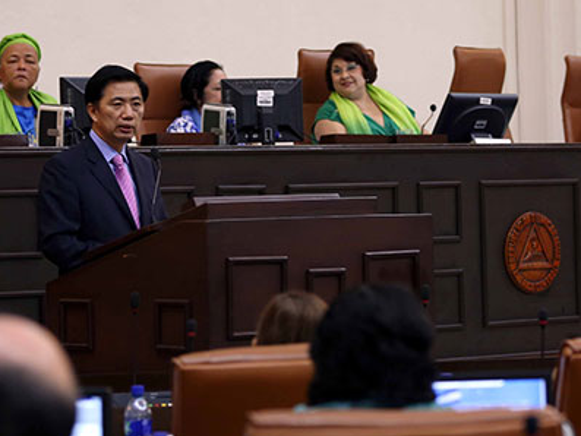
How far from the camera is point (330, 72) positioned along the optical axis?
46.2 ft

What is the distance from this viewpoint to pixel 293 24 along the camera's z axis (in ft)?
65.2

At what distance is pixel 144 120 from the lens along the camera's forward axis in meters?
14.3

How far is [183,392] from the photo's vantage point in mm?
4528

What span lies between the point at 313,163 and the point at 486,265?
0.97 meters

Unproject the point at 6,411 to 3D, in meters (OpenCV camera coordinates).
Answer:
(-0.27, 0.18, 2.47)

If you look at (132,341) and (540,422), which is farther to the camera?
(132,341)

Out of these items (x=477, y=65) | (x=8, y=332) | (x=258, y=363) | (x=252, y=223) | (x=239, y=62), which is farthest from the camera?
(x=239, y=62)

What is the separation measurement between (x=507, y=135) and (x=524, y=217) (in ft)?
9.65

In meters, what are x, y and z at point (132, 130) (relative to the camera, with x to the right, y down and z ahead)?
(-0.56, -0.31, 9.28)

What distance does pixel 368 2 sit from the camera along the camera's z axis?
20417mm

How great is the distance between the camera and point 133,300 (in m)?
7.38

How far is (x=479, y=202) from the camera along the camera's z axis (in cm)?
1209

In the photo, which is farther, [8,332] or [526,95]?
[526,95]

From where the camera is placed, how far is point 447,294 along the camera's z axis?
1184 centimetres

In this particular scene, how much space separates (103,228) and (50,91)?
9101 mm

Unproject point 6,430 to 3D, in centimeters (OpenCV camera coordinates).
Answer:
(-27, 20, 248)

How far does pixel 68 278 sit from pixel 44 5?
30.3ft

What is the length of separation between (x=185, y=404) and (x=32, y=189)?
21.3 ft

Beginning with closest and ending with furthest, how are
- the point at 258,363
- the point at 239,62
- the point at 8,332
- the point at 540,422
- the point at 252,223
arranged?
the point at 8,332, the point at 540,422, the point at 258,363, the point at 252,223, the point at 239,62

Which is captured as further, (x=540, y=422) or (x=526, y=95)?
(x=526, y=95)

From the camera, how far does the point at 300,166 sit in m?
11.6

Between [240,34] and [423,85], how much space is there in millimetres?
2073
